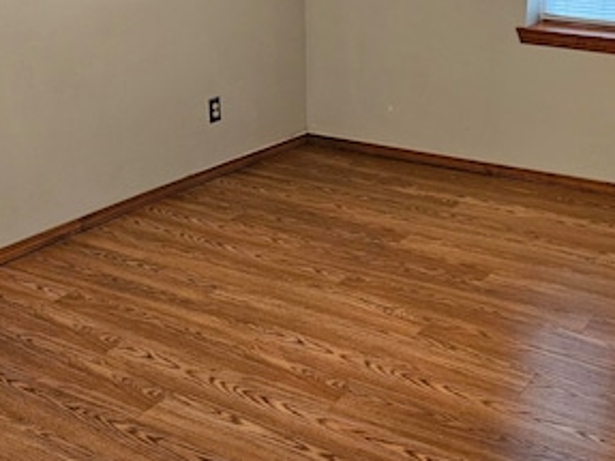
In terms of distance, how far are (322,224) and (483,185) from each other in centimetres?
90

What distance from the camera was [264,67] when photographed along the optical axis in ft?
14.4

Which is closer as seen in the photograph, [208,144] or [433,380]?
[433,380]

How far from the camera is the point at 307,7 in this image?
4.54m

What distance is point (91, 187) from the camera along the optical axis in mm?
3706

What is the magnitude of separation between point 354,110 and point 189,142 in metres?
0.96

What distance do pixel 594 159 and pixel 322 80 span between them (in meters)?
1.50

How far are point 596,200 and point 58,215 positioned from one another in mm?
2304

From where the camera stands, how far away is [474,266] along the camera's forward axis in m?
3.28

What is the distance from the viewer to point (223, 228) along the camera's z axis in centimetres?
369

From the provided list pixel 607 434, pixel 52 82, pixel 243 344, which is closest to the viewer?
pixel 607 434

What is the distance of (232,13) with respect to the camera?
13.5ft

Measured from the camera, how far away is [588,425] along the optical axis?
233 cm

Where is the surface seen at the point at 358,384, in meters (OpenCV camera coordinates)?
(0.15, 0.44, 2.56)

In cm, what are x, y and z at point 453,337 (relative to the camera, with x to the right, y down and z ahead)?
(46, 34, 279)

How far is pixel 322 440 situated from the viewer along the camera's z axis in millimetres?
2321

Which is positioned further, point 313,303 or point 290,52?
point 290,52

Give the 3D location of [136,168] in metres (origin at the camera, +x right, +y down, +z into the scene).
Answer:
(-0.73, -0.27, 3.88)

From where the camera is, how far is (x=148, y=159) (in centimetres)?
393

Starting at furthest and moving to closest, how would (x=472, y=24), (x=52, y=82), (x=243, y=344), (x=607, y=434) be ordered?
(x=472, y=24) → (x=52, y=82) → (x=243, y=344) → (x=607, y=434)

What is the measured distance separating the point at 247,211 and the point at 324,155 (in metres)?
0.88

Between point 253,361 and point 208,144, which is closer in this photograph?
point 253,361

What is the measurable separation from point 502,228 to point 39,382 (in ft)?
6.26
